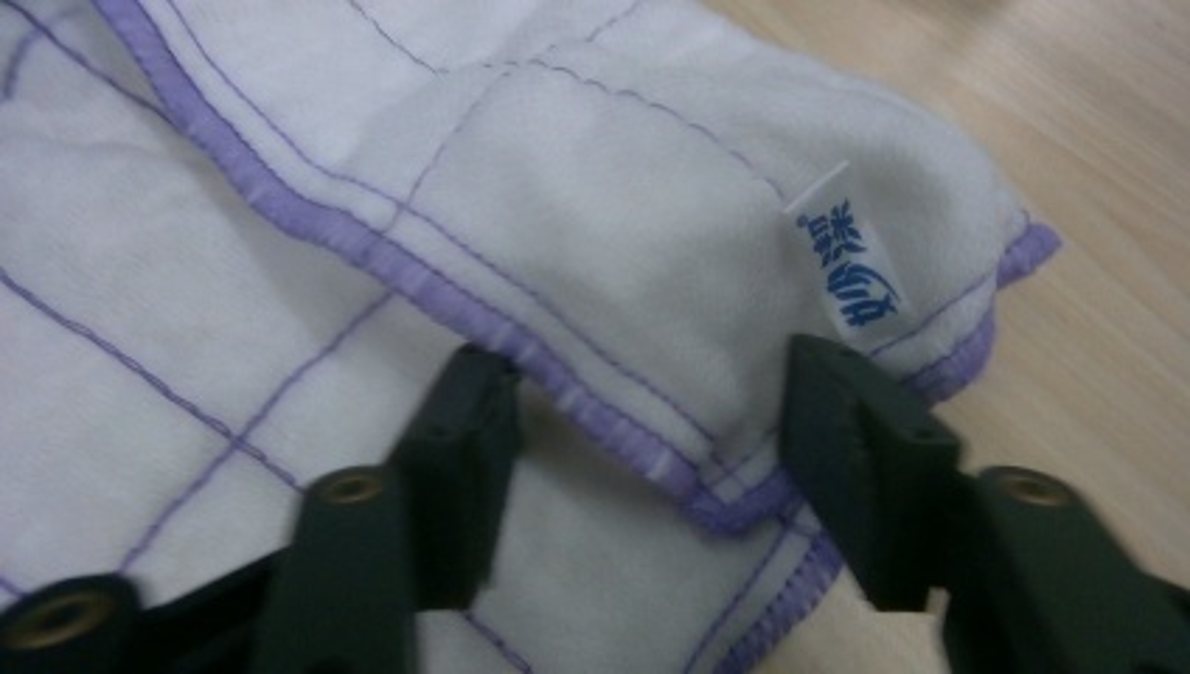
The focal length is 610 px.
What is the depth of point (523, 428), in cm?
9.4
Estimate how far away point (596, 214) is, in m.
0.09
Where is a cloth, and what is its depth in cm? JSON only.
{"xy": [329, 189], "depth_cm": 9.9}
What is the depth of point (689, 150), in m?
0.09
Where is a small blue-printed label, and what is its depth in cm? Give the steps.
Pixel: (860, 296)
Edges: (814, 182), (878, 335)
Size in the image = sqrt((878 - 814)^2 + (335 - 182)^2) = 166 px
Actual size ≈ 2.6 cm
Distance = focal length * actual size / size in the image = 610 * 2.6 / 166 = 9.6 cm
